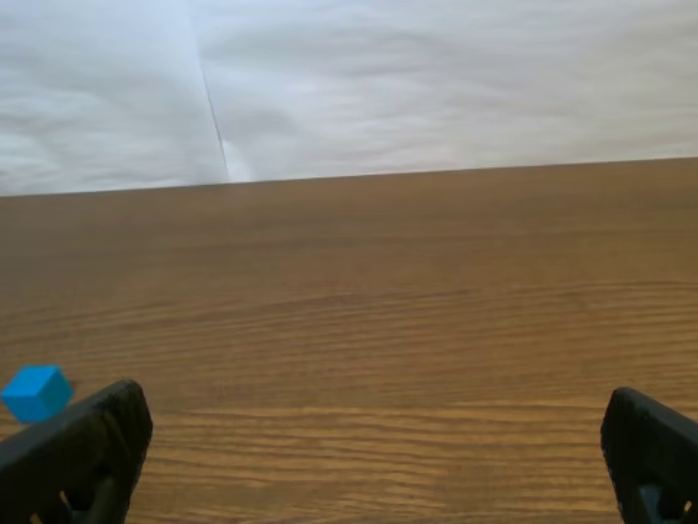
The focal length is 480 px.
Operator: Please report the distance between the lens and the spot at (367, 307).
A) 23.7 centimeters
B) 39.8 centimeters
Robot: B
Operator: how far away is the plain white backdrop at (521, 88) from the camera in this shot
A) 55.1 centimeters
B) 33.4 centimeters
Robot: A
Operator: If I'm looking through this camera, how far away is the table at (490, 293)?
A) 39.5 centimeters
B) 84.3 centimeters
C) 18.5 centimeters
D) 180.2 centimeters
Robot: A
Operator: At what distance from the camera does the spot at (82, 220) appear?
A) 60.1 centimeters
B) 30.3 centimeters
Robot: A
Operator: The spot at (695, 412) and the spot at (631, 105): how much farther off is the second one?
A) 27.4 centimeters
B) 12.9 centimeters
Robot: A
Operator: Work out how far the plain white backdrop at (521, 88) is from the spot at (82, 220).
A) 119.9 centimeters
B) 55.6 centimeters
Robot: B
